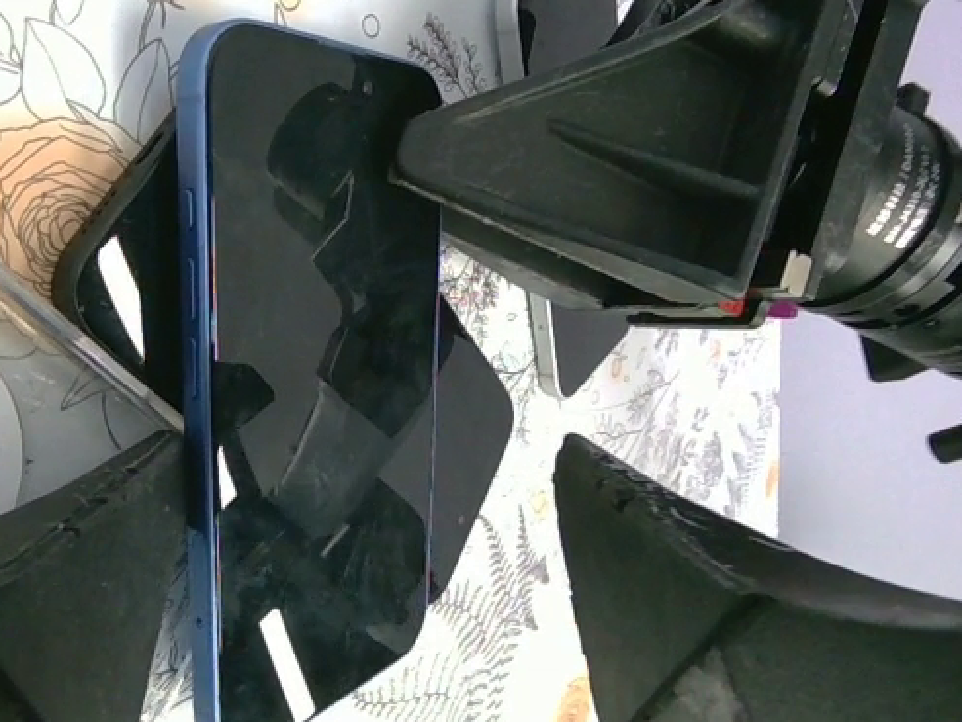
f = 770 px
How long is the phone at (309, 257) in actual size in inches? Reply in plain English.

Physically, the phone at (309, 257) is about 5.6 inches in length.

